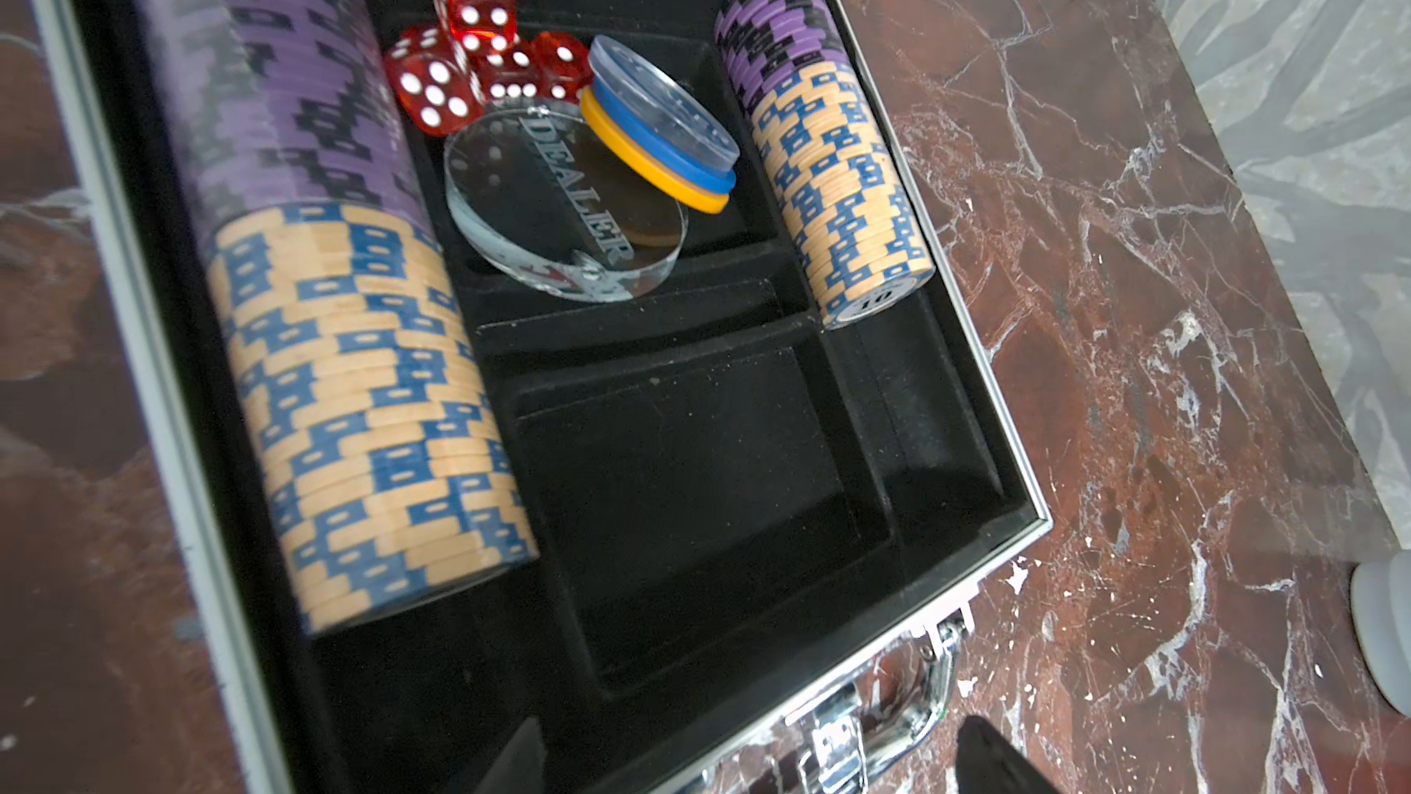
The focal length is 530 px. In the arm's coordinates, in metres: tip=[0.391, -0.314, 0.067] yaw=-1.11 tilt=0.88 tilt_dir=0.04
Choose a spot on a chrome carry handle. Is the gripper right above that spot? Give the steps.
Chrome carry handle: at (843, 759)
Spot straight below the gripper: (709, 731)
Offset right in the picture ≈ 0.045 m
Offset up in the picture ≈ -0.011 m
Picture right, in the arm's axes = (cos(yaw), sin(yaw)) = (cos(-1.11), sin(-1.11)) = (0.445, -0.896)
Picture up, in the arm's axes = (-sin(yaw), cos(yaw)) = (0.896, 0.445)
Move = offset right × picture right + offset up × picture up = 0.045 × (0.445, -0.896) + (-0.011) × (0.896, 0.445) = (0.010, -0.045) m
Target = tip + move = (0.391, -0.314) + (0.010, -0.045) = (0.401, -0.359) m
Distance to move = √(0.010² + (-0.045)²) = 0.046 m
Lined up (within 0.02 m)? 0.046 ≥ 0.02, so no
